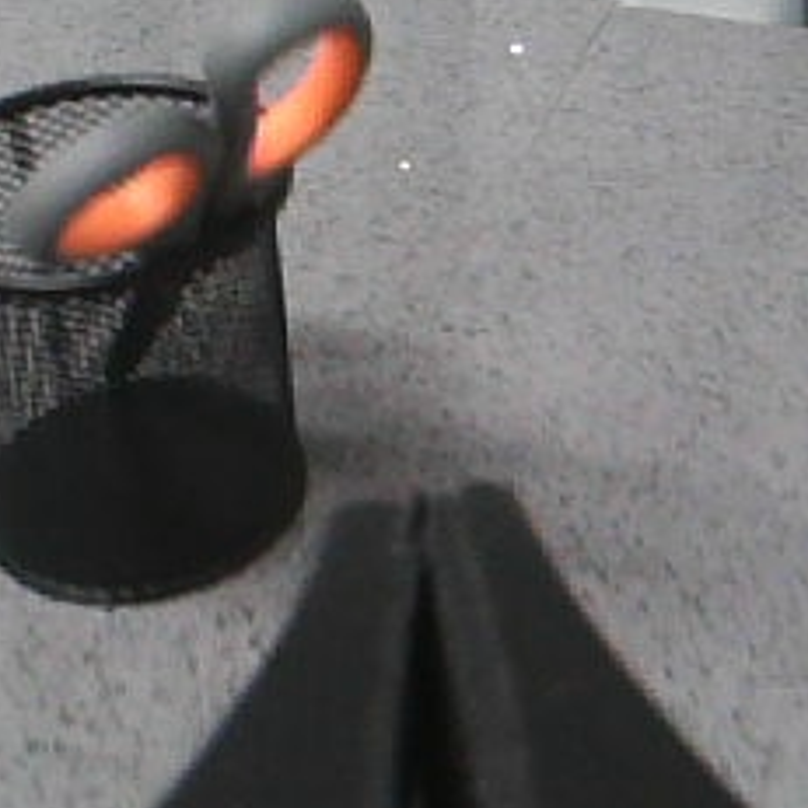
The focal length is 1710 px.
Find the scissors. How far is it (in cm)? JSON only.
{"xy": [166, 173], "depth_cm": 32.3}
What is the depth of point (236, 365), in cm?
38.5
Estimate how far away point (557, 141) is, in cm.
56.8
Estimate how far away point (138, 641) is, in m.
0.39
